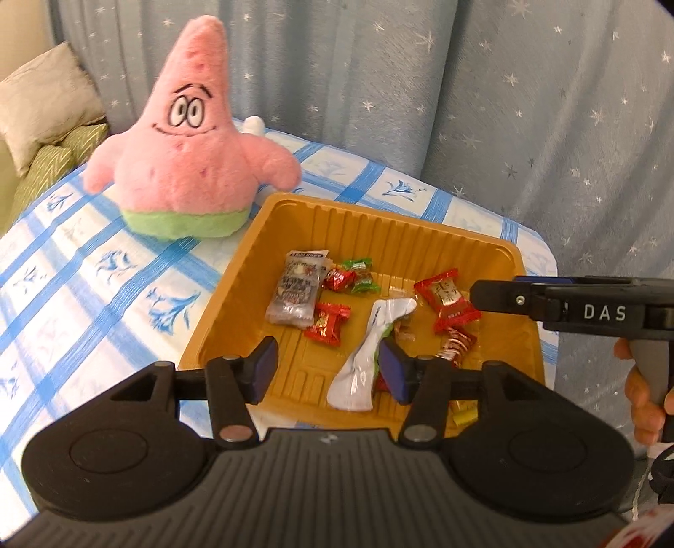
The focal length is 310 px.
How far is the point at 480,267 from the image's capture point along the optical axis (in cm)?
31.4

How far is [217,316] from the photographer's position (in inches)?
8.62

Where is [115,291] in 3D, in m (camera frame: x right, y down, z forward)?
(-0.240, 0.027, 0.294)

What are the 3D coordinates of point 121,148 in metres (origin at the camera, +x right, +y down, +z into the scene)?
(-0.214, -0.122, 0.255)

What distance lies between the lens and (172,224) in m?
0.288

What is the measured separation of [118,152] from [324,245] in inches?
9.75

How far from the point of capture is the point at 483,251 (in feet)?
0.994

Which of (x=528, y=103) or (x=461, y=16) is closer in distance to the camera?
(x=461, y=16)

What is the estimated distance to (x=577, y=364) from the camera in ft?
1.983

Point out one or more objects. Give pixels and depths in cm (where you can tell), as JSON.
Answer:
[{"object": "ribbed gold plastic tray", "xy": [379, 224], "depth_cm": 31.1}, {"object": "clear printed snack packet", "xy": [297, 287]}, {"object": "large red foil candy wrapper", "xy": [447, 300], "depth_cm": 28.7}]

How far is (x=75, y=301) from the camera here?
0.914ft

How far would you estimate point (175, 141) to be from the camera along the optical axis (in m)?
0.252

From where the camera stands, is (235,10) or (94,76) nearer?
(235,10)

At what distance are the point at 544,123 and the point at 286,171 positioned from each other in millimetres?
397

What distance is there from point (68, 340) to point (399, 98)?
52.4cm

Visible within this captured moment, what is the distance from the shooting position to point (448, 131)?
47.7cm

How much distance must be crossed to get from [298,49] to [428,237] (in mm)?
474

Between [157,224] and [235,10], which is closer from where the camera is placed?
[157,224]
